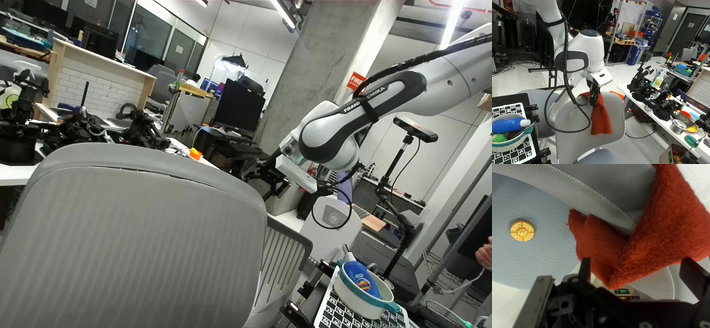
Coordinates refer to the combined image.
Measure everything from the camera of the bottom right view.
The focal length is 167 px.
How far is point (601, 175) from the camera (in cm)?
13.4
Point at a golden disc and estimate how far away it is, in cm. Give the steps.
Pixel: (522, 230)
Edge pixels: (522, 220), (522, 241)
Apparent size = 241 - 220 = 21 px
Actual size ≈ 7.7 cm
Distance from the camera = focal length × actual size / apparent size = 167 × 7.7 / 21 = 61.2 cm
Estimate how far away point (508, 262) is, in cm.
64.1
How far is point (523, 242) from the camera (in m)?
0.61
